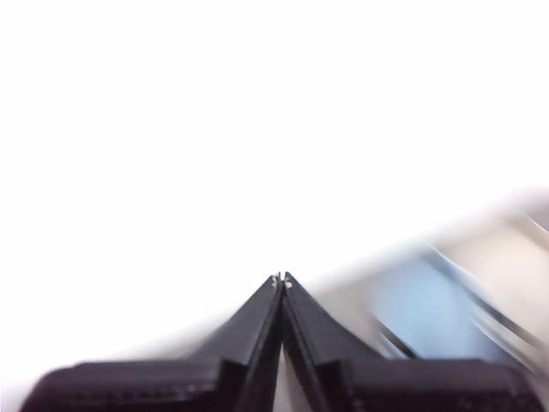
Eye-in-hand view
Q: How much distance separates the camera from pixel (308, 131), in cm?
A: 70.5 cm
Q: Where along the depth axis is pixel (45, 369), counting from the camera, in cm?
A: 78.2 cm
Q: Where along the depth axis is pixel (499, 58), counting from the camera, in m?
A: 0.759 m
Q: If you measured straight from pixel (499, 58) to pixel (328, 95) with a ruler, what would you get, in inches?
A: 14.3 in
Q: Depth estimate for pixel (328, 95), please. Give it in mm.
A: 679 mm
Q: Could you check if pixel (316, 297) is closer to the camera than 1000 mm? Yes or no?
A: yes
